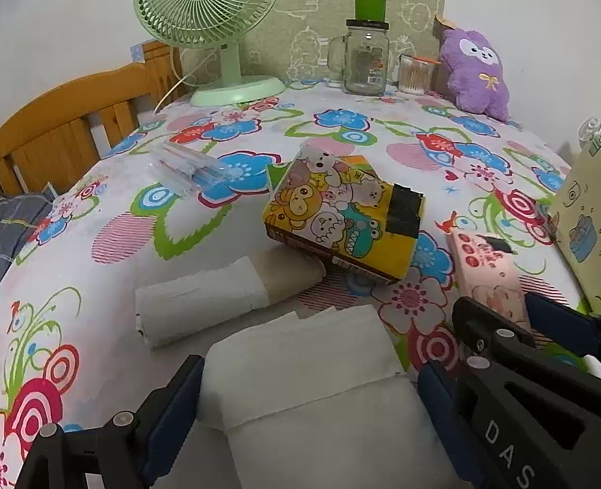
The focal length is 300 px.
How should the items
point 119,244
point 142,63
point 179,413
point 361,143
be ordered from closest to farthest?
point 179,413 → point 119,244 → point 361,143 → point 142,63

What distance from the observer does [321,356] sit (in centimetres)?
9.9

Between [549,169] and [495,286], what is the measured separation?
1.005 ft

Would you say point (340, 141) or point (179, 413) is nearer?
point (179, 413)

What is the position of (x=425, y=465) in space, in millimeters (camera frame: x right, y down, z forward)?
(38, 66, 65)

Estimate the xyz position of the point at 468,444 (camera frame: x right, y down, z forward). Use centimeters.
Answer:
(4.2, 4.9, 5.2)

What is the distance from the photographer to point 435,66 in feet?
1.65

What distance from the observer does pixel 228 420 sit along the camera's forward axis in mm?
83

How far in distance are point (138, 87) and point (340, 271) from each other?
0.65 meters

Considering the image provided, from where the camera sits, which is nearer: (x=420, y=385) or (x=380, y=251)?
(x=420, y=385)

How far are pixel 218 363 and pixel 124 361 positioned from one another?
6.3 centimetres

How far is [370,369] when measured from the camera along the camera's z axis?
0.309 ft

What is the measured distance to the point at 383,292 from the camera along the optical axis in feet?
0.47

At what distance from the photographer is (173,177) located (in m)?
0.23

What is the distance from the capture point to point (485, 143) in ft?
1.04

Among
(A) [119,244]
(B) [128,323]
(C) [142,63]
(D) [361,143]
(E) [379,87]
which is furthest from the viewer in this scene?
(C) [142,63]

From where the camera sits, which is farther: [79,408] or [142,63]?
[142,63]

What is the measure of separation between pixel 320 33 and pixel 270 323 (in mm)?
606

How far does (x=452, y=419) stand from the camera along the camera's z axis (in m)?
0.06

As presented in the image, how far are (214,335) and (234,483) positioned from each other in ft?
0.22

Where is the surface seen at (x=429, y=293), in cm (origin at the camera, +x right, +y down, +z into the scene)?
(6.8, 2.5, 14.3)

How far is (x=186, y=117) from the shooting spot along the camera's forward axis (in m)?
0.40

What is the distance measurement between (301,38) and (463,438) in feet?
2.16
